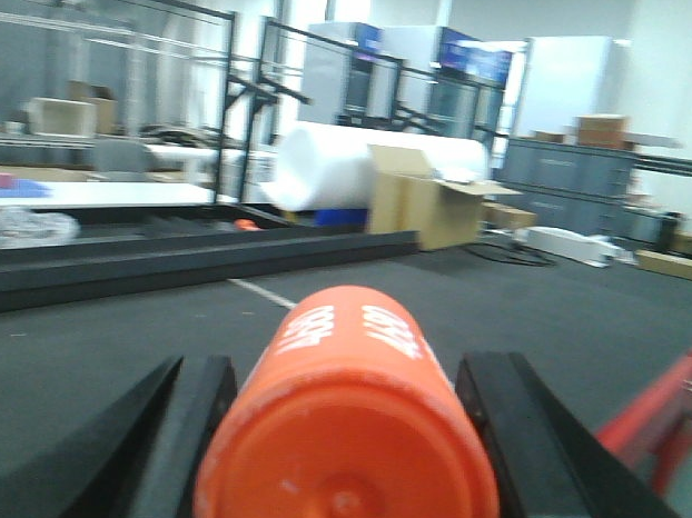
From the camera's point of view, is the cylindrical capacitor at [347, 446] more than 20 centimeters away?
no
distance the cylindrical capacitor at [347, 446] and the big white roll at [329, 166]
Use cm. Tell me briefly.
Roughly 190.1 centimeters.
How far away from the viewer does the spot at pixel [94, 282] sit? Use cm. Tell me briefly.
Somewhere near 102.6 centimeters.
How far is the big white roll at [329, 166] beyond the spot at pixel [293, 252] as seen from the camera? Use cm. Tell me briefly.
62.6 centimeters, approximately.
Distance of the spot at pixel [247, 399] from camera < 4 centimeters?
no
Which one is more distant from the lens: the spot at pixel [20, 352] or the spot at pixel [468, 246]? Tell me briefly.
That's the spot at pixel [468, 246].
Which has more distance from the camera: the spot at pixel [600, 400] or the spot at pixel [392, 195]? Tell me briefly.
The spot at pixel [392, 195] lies farther out.
